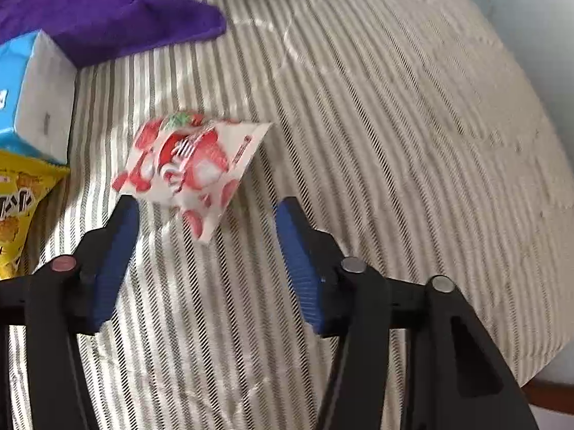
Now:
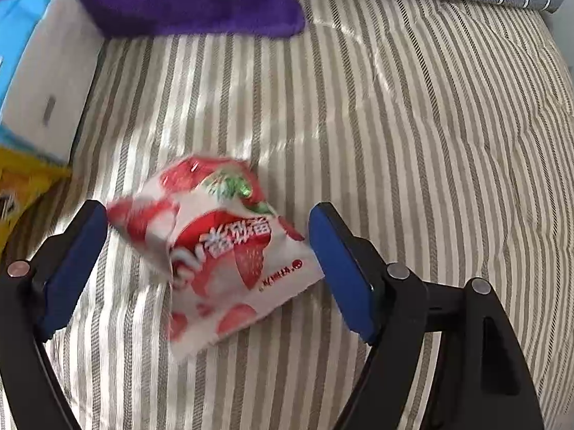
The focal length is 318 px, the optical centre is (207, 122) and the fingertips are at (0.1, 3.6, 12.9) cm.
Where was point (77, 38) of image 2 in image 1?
[58, 69]
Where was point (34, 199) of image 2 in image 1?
[45, 193]
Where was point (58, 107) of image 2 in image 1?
[52, 121]
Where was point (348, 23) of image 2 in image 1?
[260, 17]
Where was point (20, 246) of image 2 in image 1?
[38, 234]
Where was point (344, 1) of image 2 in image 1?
[256, 1]
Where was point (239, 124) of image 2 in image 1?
[188, 106]
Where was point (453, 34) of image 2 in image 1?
[352, 5]
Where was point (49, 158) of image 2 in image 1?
[52, 161]
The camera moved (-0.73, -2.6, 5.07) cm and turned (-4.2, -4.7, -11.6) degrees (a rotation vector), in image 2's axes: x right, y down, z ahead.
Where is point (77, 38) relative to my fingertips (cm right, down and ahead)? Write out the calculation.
Match in image 1: (58, 69)
Lens distortion: too large to triangulate
Depth by eye ≈ 16.1 cm
Right of the camera ≈ -7.2 cm
Down from the camera ≈ -4.6 cm
From the fingertips = (right, down, depth) − fingertips = (-7.2, -4.6, 16.1) − (0.1, 3.6, 12.9) = (-7.3, -8.2, 3.2) cm
Between the fingers? no
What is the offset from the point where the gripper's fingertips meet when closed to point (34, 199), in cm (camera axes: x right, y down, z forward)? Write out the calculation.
Match in image 1: (45, 193)
Lens distortion: too large to triangulate
Depth by eye ≈ 13.5 cm
Right of the camera ≈ -8.4 cm
Down from the camera ≈ 3.8 cm
From the fingertips = (right, down, depth) − fingertips = (-8.4, 3.8, 13.5) − (0.1, 3.6, 12.9) = (-8.5, 0.2, 0.6) cm
Between the fingers? no
